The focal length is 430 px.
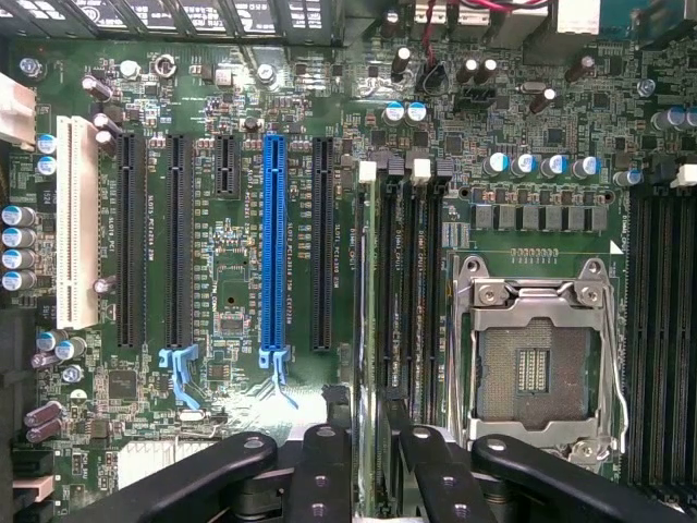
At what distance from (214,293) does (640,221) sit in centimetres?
19.2

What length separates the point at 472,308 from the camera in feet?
0.615

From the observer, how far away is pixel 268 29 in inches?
6.93

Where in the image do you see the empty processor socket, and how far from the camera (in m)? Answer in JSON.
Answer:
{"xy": [540, 360], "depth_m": 0.191}

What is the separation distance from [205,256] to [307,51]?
100 mm

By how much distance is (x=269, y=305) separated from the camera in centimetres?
18.0

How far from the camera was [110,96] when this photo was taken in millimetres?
183

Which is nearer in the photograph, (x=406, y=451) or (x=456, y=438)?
(x=406, y=451)

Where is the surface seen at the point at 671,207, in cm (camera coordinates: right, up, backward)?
(14.5, 2.6, -19.0)

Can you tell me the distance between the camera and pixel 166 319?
0.596 feet

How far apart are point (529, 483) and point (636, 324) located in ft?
0.451

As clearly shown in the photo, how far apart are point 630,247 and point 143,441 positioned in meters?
0.235

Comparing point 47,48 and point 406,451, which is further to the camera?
point 47,48

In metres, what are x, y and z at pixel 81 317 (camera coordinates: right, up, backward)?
(-0.108, -0.021, -0.173)

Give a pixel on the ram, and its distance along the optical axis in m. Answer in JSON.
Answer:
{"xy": [370, 326], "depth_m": 0.188}

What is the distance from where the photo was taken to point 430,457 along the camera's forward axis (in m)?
0.096

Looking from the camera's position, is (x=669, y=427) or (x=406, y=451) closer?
(x=406, y=451)

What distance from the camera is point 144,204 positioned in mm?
184

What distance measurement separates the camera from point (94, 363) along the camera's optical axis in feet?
0.611
